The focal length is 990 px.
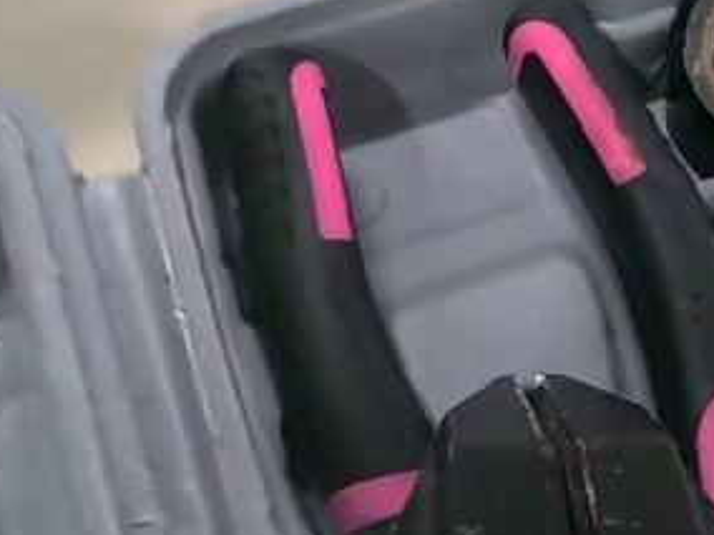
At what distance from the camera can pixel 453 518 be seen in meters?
0.07

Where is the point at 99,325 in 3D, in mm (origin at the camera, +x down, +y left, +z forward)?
(7, 28, 112)

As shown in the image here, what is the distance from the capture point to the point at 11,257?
0.12 m

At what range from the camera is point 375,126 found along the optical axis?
0.439 ft

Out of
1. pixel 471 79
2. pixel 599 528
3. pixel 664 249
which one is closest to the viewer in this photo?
pixel 599 528

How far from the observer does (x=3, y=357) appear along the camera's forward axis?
0.12m

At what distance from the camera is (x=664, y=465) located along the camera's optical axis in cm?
7.5

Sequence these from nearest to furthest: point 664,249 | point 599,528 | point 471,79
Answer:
point 599,528
point 664,249
point 471,79

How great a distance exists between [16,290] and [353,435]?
49 mm

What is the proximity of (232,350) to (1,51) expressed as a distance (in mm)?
69

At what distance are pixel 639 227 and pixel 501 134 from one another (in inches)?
0.99

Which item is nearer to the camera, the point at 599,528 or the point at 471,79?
the point at 599,528

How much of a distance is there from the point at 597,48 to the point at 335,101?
35 mm

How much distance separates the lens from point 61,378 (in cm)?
10.6

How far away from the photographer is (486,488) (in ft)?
0.23

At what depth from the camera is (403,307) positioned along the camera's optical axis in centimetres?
12.2

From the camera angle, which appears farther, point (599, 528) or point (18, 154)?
point (18, 154)

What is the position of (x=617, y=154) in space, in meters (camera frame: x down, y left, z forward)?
(-0.014, -0.032, 0.118)

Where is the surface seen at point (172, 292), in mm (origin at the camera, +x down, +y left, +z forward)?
(3, 21, 117)

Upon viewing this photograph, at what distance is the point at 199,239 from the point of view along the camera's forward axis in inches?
4.79

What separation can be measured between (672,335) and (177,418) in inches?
2.22

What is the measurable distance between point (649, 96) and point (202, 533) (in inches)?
3.23
